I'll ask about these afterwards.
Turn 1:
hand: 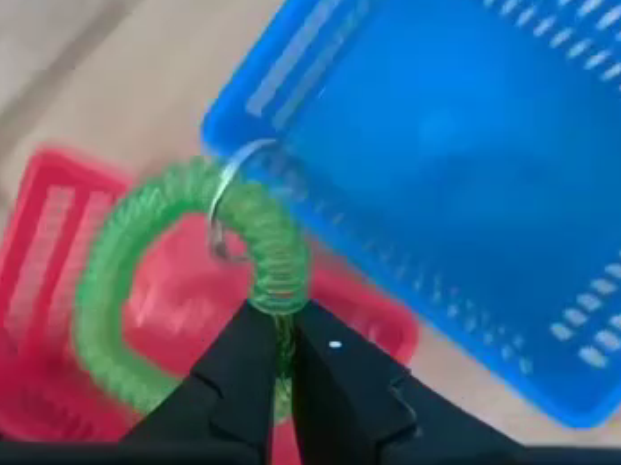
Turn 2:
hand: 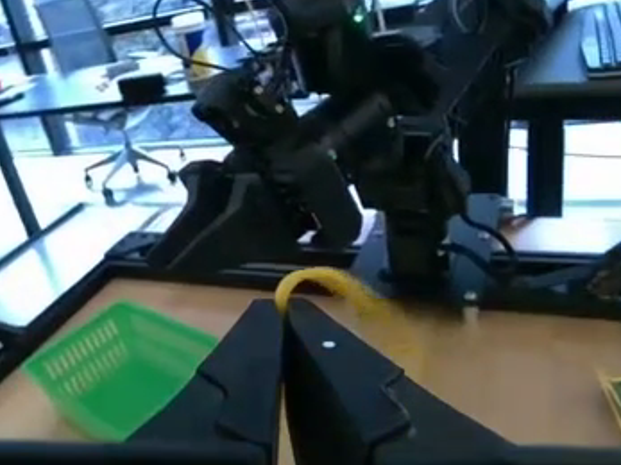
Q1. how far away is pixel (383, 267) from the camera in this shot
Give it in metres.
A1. 0.589

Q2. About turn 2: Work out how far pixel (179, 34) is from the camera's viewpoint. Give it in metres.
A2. 1.967

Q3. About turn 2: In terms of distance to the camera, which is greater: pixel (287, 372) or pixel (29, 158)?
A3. pixel (29, 158)

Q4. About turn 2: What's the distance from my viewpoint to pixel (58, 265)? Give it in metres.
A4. 2.599

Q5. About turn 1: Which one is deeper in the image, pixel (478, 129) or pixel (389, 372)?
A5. pixel (478, 129)

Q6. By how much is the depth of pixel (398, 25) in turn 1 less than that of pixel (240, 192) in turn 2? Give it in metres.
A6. 0.124

